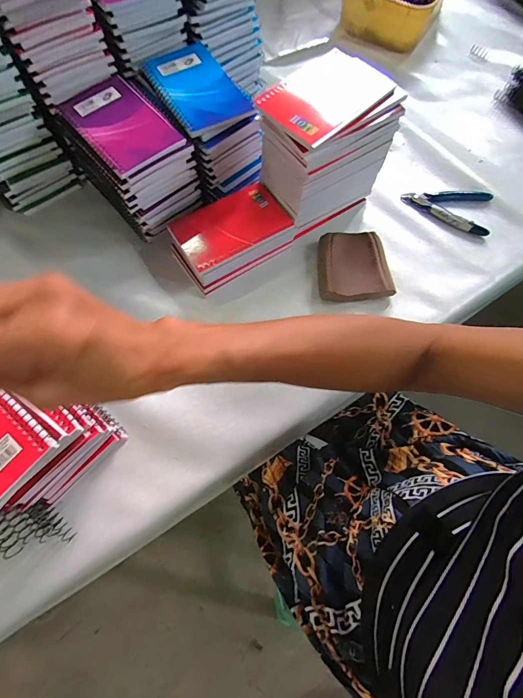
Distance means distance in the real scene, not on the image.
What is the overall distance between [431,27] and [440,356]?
2.309 ft

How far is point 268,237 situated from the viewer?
0.44 metres

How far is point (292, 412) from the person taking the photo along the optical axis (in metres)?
0.40

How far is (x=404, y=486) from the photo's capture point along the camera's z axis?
424 mm

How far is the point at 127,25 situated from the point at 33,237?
0.26 metres

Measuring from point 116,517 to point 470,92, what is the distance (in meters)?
0.81

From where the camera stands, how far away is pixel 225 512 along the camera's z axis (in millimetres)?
1108

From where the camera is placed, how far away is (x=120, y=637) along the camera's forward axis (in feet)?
3.22

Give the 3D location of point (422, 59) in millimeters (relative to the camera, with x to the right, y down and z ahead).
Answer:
(273, -490, 623)

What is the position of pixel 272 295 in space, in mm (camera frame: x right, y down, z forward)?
(13, -65, 448)

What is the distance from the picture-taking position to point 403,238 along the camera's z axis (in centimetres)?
48.6

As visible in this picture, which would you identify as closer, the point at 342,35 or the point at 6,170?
the point at 6,170

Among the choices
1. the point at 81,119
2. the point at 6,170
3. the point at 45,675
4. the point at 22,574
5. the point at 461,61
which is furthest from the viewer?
the point at 45,675

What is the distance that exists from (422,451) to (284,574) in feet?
0.80

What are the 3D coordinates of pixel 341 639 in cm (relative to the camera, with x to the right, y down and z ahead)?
(8.5, 30.9, 39.2)

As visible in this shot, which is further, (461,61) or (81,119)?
(461,61)

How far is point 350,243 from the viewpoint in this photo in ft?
1.51

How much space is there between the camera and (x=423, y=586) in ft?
1.17

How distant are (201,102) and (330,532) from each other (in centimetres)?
53.1

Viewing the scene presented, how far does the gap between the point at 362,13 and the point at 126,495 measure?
80.2cm

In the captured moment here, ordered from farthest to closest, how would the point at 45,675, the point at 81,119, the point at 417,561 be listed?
the point at 45,675 → the point at 81,119 → the point at 417,561

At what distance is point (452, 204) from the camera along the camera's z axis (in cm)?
50.5
